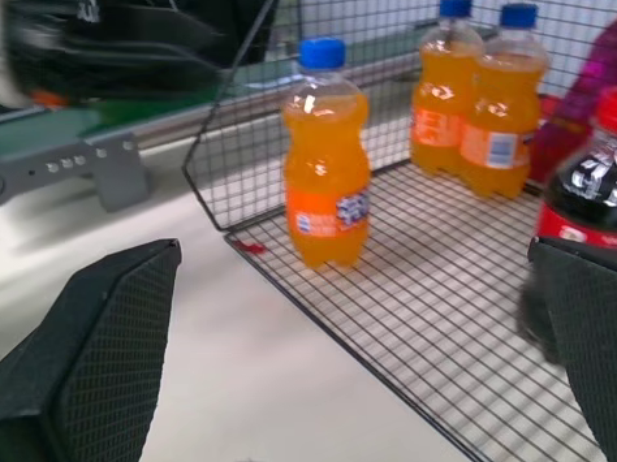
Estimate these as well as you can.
[request] Next: overall length of the bottle at (324, 111).
[reply] The object referred to as the bottle at (324, 111) is roughly 14.7 cm long.
[request] Is the breadth of the bottle at (324, 111) smaller than 2 cm?
[reply] No.
